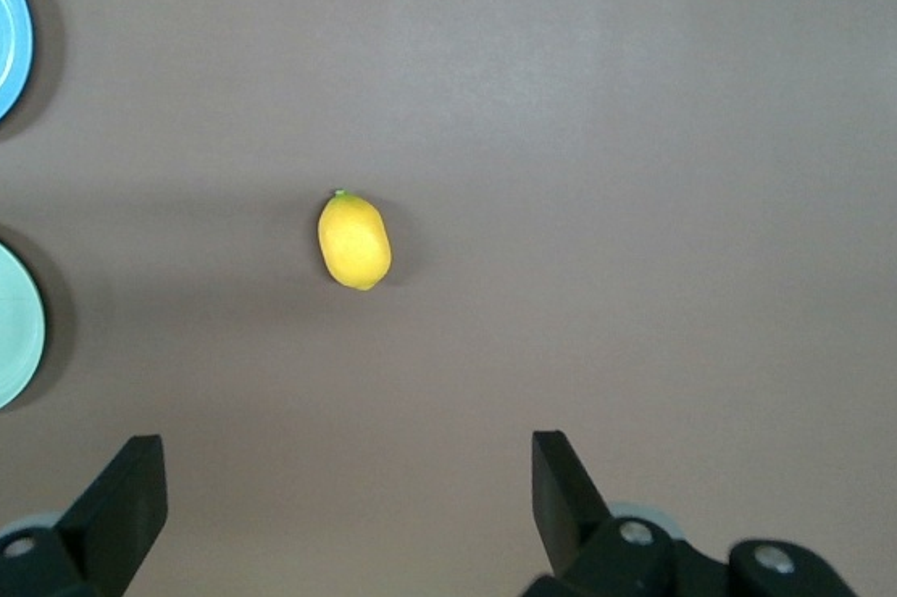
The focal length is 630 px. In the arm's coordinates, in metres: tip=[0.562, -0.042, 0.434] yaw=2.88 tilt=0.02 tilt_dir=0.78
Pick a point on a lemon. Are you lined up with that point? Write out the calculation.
Lemon: pixel (352, 234)
Going straight down, the gripper lands at: (378, 223)
Offset right in the picture ≈ -0.023 m
Offset up in the picture ≈ -0.008 m
Picture right, in the arm's axes = (cos(yaw), sin(yaw)) = (cos(2.88), sin(2.88)) = (-0.966, 0.259)
Picture up, in the arm's axes = (-sin(yaw), cos(yaw)) = (-0.259, -0.966)
Move = offset right × picture right + offset up × picture up = -0.023 × (-0.966, 0.259) + (-0.008) × (-0.259, -0.966) = (0.024, 0.002) m
Target = tip + move = (0.562, -0.042) + (0.024, 0.002) = (0.586, -0.040) m
Distance to move = √(0.024² + 0.002²) = 0.024 m
Lined up (within 0.02 m)? 0.024 ≥ 0.02, so no
